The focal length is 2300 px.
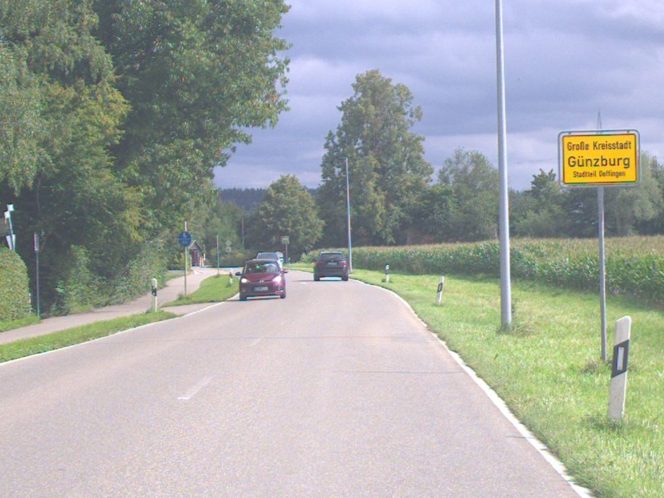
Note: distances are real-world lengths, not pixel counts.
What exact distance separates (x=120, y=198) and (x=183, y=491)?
6583 centimetres

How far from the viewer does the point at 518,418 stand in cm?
2008

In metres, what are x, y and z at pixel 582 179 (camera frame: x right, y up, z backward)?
(3.03, 0.83, -27.70)

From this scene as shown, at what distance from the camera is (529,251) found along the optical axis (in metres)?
39.5

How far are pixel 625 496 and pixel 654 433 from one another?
14.1ft

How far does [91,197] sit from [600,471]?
6570 cm

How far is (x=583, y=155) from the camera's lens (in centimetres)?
2759

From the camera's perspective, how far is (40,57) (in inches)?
2699

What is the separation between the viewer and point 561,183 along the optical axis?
2757cm

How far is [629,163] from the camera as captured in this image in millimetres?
27499

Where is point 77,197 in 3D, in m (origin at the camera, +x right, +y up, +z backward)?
(-8.87, 1.79, -80.16)

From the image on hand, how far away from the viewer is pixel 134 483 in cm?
1455

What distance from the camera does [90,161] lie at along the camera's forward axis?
79.1 metres

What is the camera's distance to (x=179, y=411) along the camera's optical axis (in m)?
20.5

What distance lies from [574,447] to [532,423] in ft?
9.70

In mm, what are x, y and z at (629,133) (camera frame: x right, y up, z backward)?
(3572, 1377, -27510)

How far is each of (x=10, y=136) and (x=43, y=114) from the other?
1.14m

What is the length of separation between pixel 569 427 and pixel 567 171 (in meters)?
9.76
